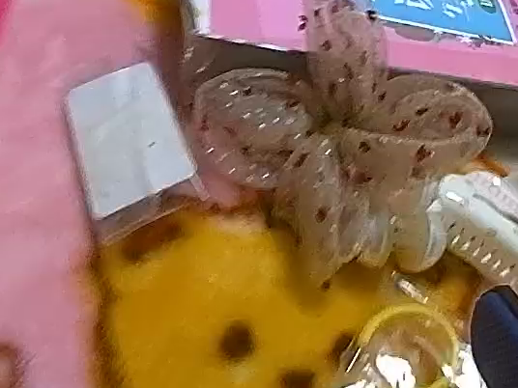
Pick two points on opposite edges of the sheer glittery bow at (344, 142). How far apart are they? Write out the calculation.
True size ≈ 9.3 cm
Endpoints: (266, 69), (444, 234)
Size in pixels = √((444 − 266)² + (234 − 69)²) = 243 px
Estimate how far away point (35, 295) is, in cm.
19.1
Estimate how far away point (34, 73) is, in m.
0.256
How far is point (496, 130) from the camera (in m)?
0.274
